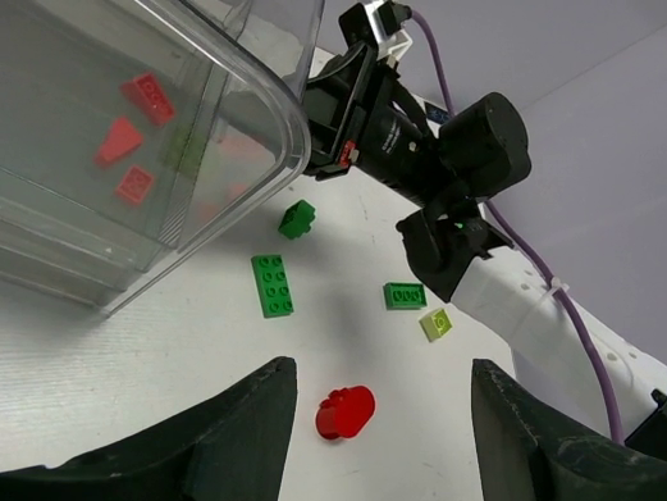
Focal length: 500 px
Would the green brick at (269, 268) remain out of reach after the fingertips travel 20 cm straight toward it? (Y/N)

Y.

Should the small red lego at (342, 415) go left or right, in this view, to end up in line with the gripper?

Right.

For the green brick at (269, 268) to reach the small red lego at (342, 415), which vertical direction in the image does it need to move?

Down.

